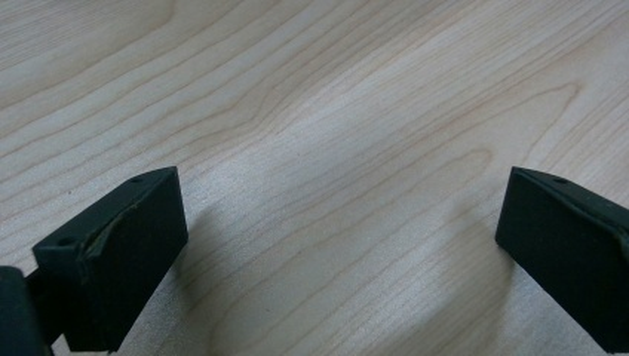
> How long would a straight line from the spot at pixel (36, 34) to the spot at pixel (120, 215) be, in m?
0.138 m.
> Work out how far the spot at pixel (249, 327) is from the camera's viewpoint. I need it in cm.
9.5 cm.
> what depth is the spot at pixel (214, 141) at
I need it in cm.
12.1 cm.
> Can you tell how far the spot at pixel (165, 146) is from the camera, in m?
0.120 m.
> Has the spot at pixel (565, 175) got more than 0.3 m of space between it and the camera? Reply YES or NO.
NO.
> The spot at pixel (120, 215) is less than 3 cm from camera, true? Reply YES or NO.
NO.
